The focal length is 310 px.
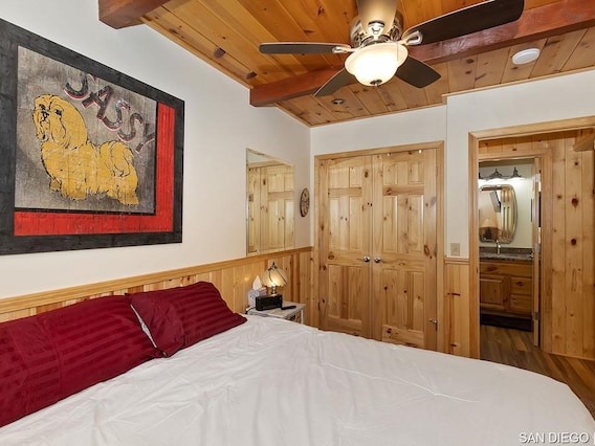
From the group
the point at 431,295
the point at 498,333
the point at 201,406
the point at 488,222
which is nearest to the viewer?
the point at 201,406

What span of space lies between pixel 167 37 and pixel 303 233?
235 cm

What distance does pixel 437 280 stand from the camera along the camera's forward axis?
3160mm

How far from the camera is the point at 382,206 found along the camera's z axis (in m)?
3.49

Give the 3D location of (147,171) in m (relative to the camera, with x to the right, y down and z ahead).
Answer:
(-0.92, -0.32, 1.88)

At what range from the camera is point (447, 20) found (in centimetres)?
141

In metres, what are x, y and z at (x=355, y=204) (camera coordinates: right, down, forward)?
(0.68, -0.21, 3.65)

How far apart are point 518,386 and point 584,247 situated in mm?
2920

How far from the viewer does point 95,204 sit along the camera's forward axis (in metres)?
1.62

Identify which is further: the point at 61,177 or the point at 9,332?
the point at 61,177

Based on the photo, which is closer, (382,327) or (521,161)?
(382,327)

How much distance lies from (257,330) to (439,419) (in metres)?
1.13

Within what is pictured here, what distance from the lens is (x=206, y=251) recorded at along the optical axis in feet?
7.70

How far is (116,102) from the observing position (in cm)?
171

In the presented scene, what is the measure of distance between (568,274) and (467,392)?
305 cm

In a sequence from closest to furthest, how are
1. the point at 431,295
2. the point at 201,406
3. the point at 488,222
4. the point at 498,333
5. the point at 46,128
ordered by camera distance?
1. the point at 201,406
2. the point at 46,128
3. the point at 431,295
4. the point at 498,333
5. the point at 488,222

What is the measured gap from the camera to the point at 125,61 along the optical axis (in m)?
1.78

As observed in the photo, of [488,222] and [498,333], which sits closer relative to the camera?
[498,333]

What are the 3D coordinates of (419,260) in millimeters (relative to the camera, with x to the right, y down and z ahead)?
(1275, 391, 3280)

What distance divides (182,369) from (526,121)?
322cm

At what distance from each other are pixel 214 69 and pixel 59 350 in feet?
6.95

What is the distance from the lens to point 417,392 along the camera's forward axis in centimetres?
124

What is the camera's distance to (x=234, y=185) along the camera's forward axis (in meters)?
2.62
